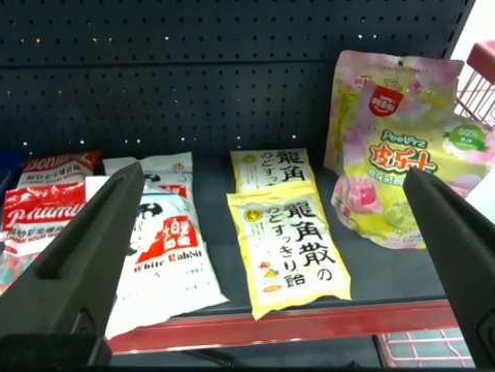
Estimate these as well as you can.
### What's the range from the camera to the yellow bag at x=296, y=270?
36.2 cm

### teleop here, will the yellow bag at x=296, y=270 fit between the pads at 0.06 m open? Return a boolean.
False

